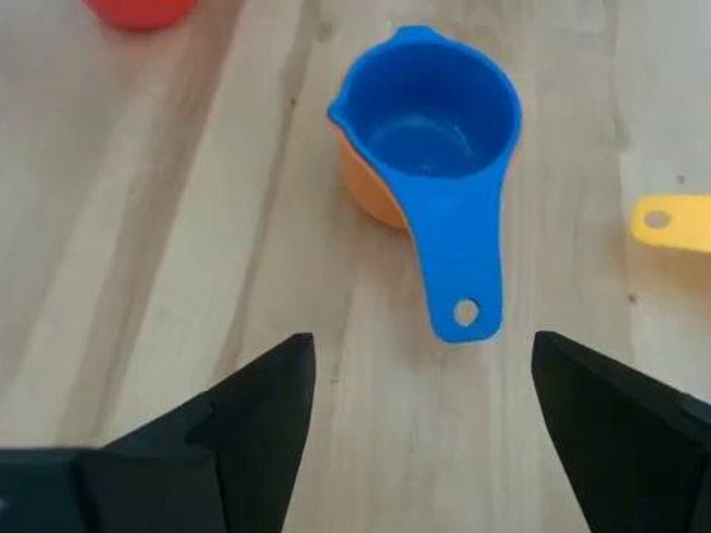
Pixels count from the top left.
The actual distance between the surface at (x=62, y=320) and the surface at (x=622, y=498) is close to 23 cm.
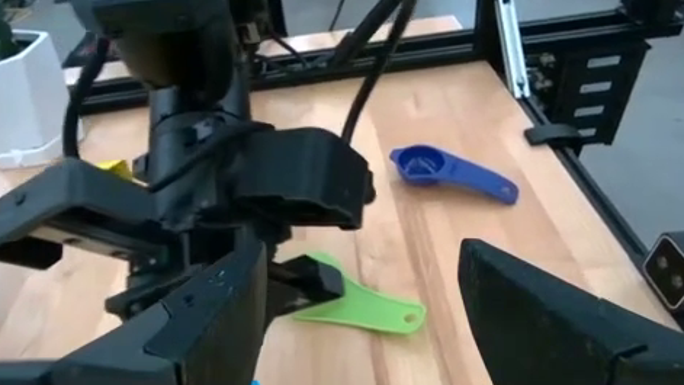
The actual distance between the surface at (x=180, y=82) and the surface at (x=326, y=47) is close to 56 cm.
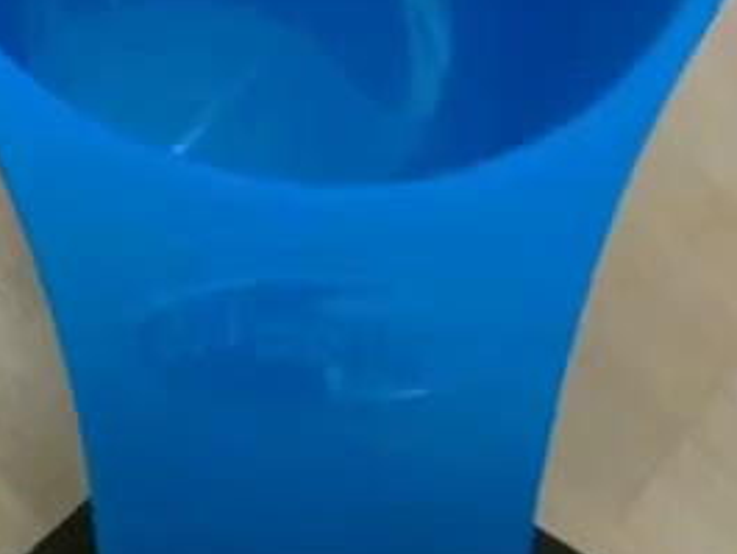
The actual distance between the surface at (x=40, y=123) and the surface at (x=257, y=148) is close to 5 cm.
